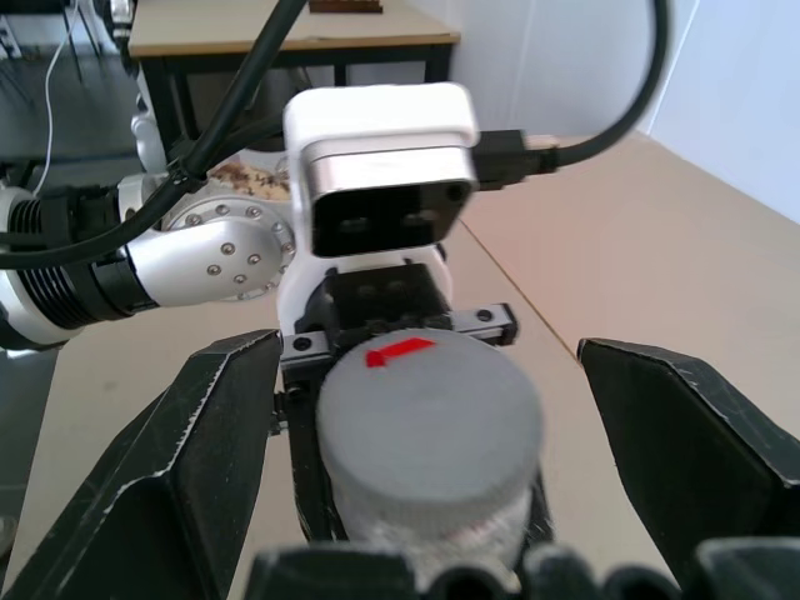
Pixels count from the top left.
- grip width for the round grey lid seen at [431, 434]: 5 cm.
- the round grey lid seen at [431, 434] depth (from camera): 10 cm.
